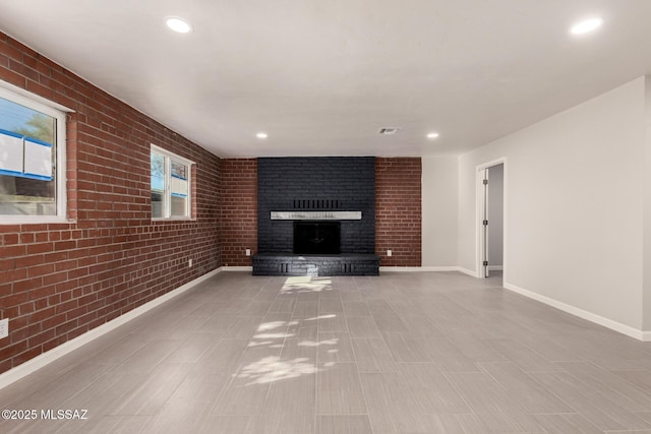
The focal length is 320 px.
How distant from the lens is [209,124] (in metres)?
4.42

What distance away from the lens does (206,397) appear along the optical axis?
2.02 m

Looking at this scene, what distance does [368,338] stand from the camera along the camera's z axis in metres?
3.01

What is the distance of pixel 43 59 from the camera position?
2.52m

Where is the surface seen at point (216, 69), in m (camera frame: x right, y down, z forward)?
(-0.94, -1.27, 2.75)

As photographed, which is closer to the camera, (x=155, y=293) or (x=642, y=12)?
(x=642, y=12)

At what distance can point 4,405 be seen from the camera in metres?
1.95

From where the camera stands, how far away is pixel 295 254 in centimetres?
666

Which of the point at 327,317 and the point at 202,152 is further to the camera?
the point at 202,152

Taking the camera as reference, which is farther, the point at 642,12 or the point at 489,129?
the point at 489,129

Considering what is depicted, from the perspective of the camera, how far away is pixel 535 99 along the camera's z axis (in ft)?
11.4

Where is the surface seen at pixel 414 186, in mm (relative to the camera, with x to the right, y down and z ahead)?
(1919, -658, 6895)

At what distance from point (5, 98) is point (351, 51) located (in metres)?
2.54

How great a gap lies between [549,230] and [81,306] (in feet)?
17.3

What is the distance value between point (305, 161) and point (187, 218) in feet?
8.84

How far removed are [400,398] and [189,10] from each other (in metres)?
2.74

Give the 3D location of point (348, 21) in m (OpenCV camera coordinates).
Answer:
(0.15, -1.27, 2.08)

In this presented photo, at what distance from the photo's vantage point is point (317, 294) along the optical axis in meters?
4.78

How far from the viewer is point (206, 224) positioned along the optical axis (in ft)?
19.9

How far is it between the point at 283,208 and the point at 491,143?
4169 millimetres

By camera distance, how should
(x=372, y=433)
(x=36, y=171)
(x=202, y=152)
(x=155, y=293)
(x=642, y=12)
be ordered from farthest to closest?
(x=202, y=152)
(x=155, y=293)
(x=36, y=171)
(x=642, y=12)
(x=372, y=433)

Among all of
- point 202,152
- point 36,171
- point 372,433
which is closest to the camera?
point 372,433

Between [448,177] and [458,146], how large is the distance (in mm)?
1075
